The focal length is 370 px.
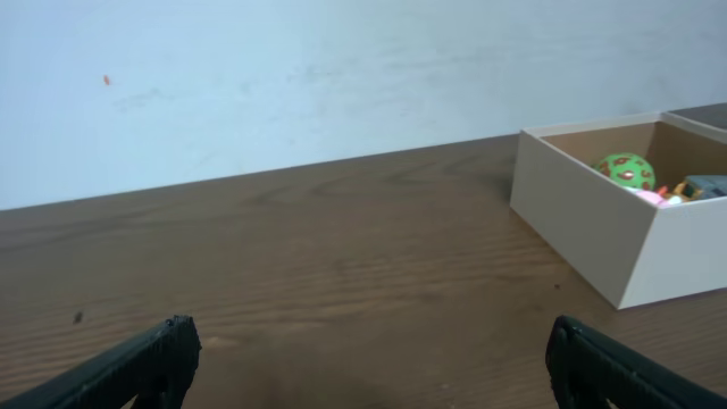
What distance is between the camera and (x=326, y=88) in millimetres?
560

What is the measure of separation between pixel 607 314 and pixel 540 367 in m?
0.089

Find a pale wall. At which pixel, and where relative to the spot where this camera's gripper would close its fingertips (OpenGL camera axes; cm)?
[342, 68], offset (-3.5, 23.8, -45.6)

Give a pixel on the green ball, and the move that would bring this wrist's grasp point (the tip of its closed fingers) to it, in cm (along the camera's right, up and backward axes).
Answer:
(625, 170), offset (28.8, 7.2, -30.9)

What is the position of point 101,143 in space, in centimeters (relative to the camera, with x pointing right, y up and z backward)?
(-38.5, 9.0, -53.2)

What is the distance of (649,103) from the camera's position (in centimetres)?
70.1

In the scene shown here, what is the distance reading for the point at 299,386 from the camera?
0.892 feet

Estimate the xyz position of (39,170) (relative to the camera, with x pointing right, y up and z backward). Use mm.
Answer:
(-478, 50, -533)

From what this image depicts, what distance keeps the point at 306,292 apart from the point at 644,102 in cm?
73.6

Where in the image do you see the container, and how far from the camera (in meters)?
[579, 216], 0.337 meters

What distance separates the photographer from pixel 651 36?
2.080ft

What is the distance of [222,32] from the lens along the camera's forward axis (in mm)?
495

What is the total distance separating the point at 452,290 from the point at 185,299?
0.260 meters

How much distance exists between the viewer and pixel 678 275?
0.990ft

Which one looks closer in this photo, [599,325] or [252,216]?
[599,325]

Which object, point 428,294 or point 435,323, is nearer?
point 435,323

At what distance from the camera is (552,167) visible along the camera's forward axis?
36.5cm

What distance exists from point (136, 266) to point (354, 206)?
0.869 ft

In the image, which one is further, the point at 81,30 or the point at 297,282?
the point at 81,30

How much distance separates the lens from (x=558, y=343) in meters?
0.089
